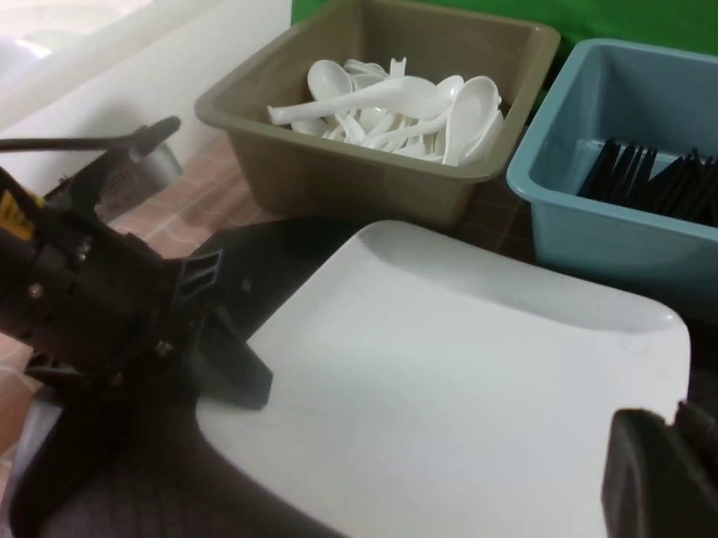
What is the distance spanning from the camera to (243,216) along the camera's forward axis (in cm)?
56.3

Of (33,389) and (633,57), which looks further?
(633,57)

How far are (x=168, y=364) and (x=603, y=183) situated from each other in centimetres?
42.5

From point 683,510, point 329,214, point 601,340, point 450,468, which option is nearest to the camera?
point 683,510

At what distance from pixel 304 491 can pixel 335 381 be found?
0.07m

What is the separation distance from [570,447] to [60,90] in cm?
36.8

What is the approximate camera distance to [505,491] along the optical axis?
1.136 ft

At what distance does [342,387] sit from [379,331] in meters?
0.05

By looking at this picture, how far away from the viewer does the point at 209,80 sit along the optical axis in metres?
0.59

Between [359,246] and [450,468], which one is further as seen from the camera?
[359,246]

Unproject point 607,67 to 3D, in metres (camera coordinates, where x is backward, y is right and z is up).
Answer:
(-0.613, 0.229, 0.186)

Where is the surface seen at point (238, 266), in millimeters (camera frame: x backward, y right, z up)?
(-487, -84, 2)

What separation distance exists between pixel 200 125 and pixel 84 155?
0.15 meters

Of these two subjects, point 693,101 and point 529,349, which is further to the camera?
point 693,101

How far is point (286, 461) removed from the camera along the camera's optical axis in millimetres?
371

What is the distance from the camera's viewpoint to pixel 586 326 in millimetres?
440

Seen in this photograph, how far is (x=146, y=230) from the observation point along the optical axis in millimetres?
545

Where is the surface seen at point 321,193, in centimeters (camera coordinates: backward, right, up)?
(-52.2, -2.8, 5.7)

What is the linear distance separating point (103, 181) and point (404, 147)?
0.28 metres

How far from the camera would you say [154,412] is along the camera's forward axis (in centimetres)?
40.5

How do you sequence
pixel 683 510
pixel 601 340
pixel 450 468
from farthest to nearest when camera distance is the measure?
pixel 601 340 > pixel 450 468 > pixel 683 510

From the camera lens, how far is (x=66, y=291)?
29.5 cm

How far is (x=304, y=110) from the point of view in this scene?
0.57 m
